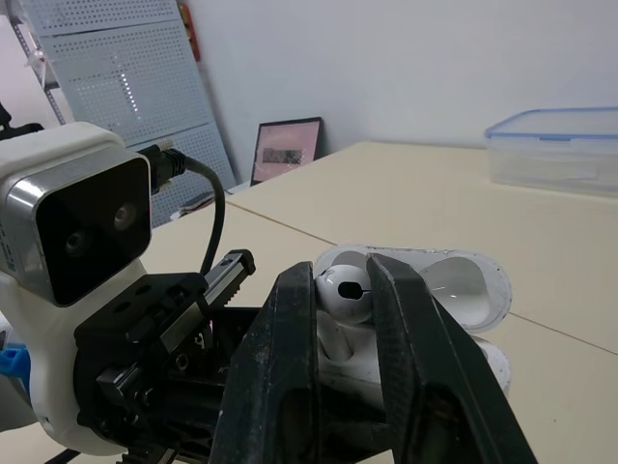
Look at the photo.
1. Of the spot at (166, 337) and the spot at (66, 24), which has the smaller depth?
The spot at (166, 337)
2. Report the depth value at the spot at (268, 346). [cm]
7cm
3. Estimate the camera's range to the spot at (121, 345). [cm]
11cm
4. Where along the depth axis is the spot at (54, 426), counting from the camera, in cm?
12cm
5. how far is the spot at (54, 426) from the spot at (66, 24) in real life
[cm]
127cm
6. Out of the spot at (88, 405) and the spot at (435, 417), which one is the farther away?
The spot at (88, 405)
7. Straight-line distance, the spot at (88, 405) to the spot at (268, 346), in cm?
9cm
